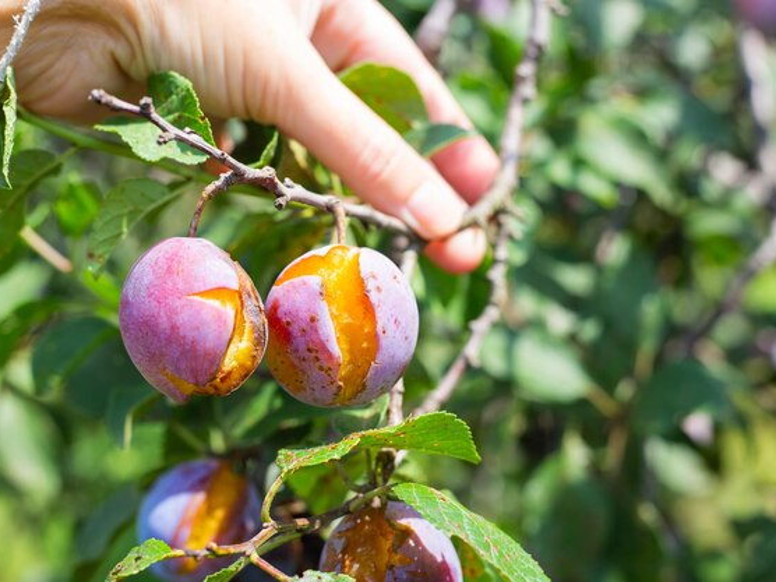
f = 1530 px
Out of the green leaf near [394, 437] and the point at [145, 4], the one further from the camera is the point at [145, 4].
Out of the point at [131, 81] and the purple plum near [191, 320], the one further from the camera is the point at [131, 81].
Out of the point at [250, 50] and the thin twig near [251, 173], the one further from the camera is the point at [250, 50].
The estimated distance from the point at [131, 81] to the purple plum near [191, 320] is 161 mm.
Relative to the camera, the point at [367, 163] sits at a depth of 513 mm.
